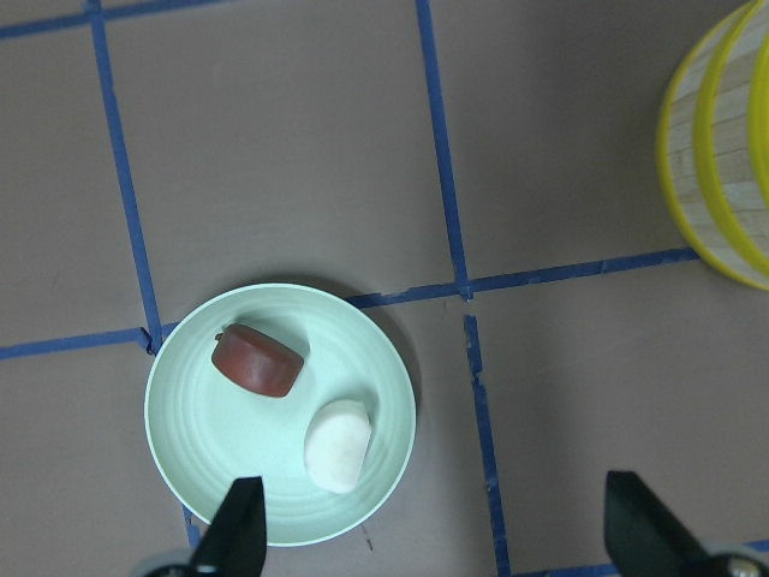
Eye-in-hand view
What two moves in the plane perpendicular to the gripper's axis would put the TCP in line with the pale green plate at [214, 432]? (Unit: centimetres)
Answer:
14.9 left, then 8.3 down
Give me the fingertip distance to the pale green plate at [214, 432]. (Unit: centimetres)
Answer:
31.4
